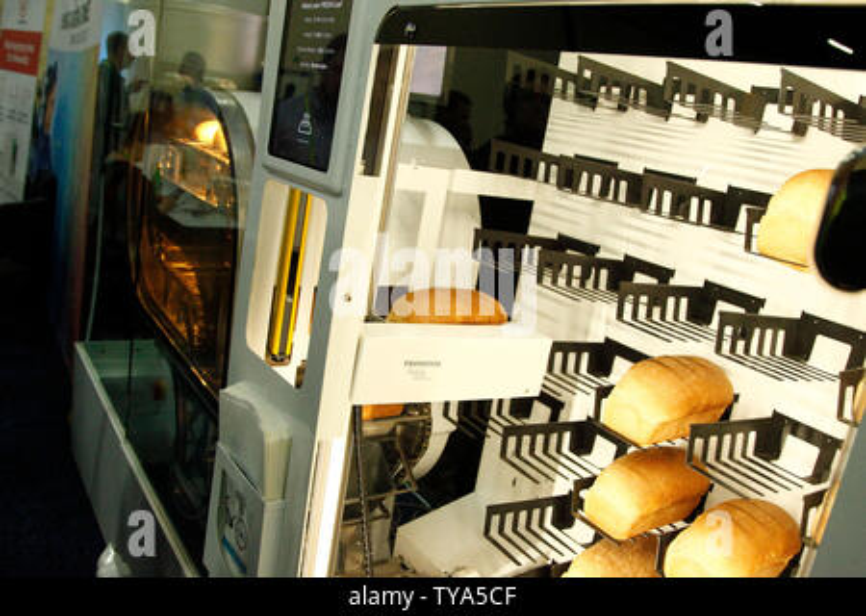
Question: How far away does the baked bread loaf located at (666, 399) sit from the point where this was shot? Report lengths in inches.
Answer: 67.0

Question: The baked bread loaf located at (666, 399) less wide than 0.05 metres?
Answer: no

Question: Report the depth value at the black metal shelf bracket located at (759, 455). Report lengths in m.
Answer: 1.653

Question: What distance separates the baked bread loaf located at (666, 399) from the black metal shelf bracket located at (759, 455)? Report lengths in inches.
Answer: 5.8

